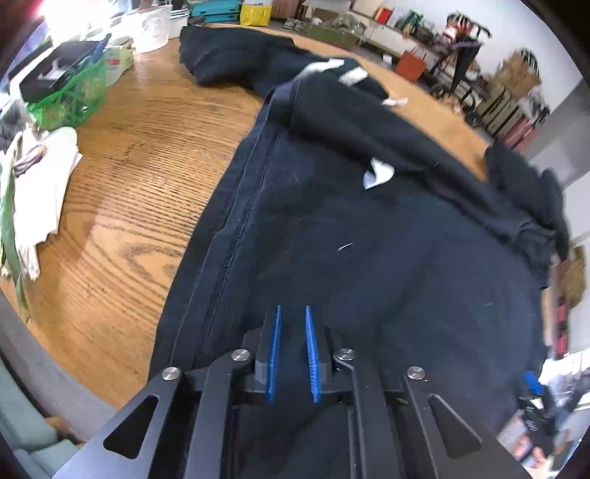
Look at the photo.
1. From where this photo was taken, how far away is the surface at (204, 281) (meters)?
0.132
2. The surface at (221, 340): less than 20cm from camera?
Yes.
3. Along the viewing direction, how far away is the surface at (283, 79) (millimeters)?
204
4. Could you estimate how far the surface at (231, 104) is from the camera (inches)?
7.7
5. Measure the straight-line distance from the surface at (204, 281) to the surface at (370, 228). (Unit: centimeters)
13.1
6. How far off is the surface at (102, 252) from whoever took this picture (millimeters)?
123
